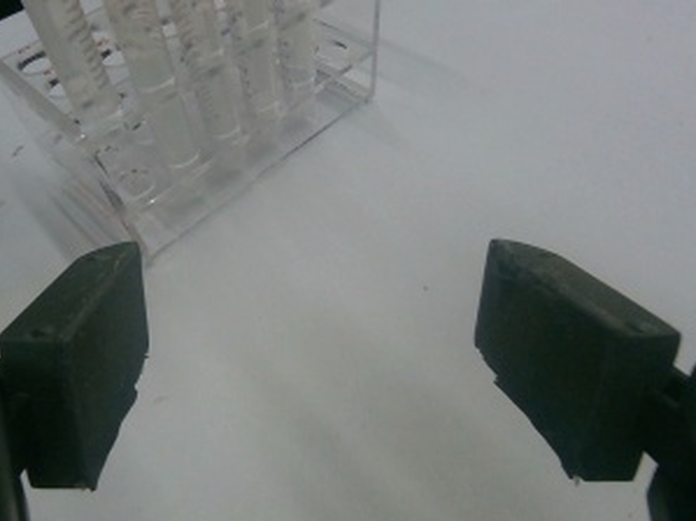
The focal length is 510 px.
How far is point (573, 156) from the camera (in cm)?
23.6
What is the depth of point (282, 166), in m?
0.252
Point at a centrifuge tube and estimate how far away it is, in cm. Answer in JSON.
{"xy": [145, 29], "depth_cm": 17.4}
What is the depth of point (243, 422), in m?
0.182
